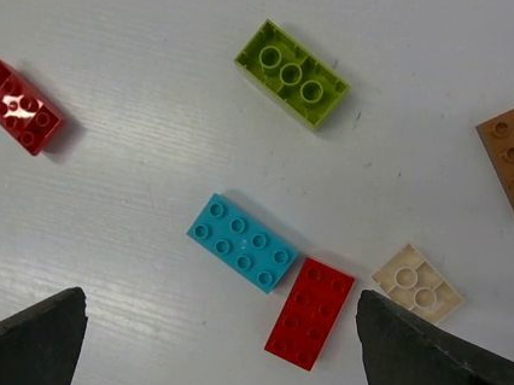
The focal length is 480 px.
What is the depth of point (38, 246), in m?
0.330
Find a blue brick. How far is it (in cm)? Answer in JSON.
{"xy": [225, 231], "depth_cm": 29.0}
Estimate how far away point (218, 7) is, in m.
0.302
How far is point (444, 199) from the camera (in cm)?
28.8
